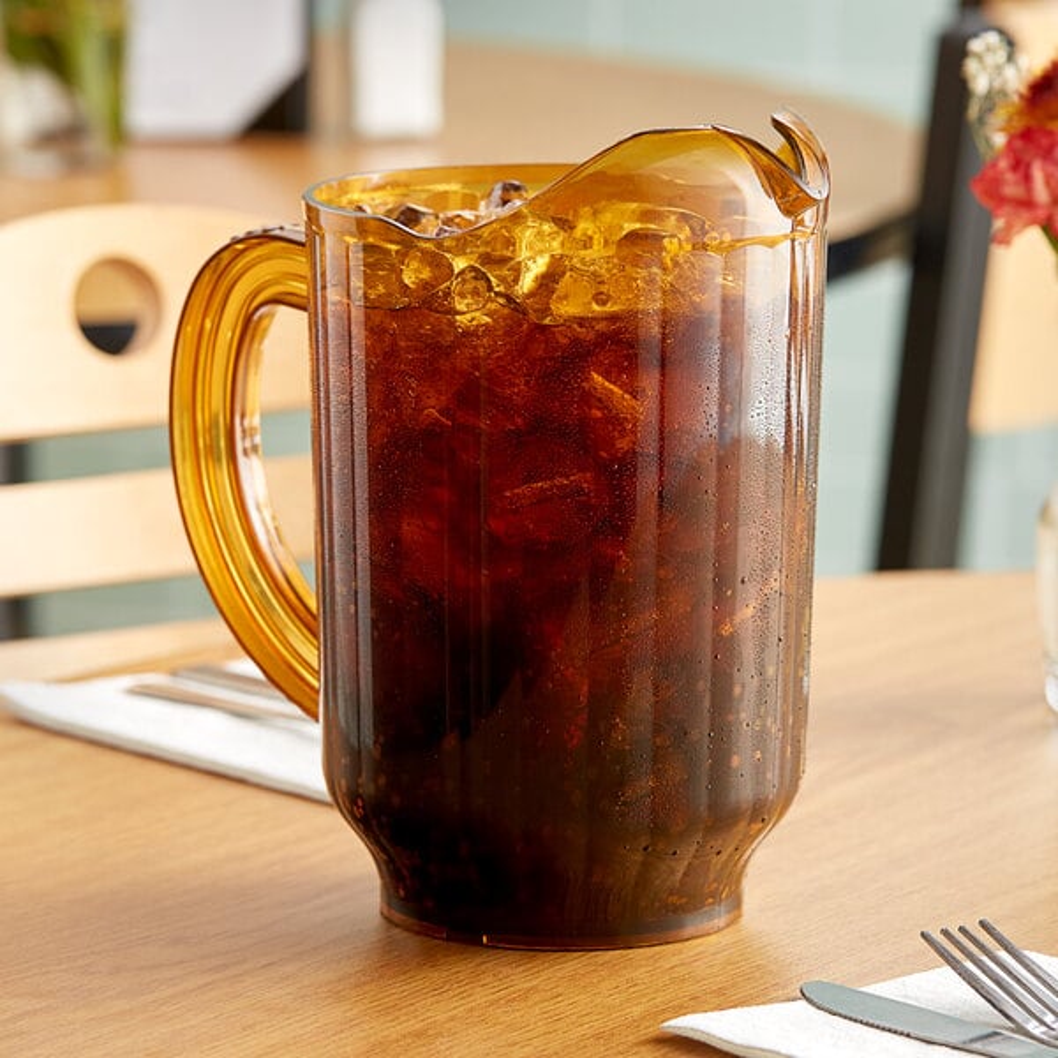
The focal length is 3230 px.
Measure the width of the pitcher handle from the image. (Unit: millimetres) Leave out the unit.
23
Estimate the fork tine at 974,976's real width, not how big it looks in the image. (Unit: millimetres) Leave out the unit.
4
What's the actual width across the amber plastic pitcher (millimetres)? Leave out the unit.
192
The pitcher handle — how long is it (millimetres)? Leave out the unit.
125
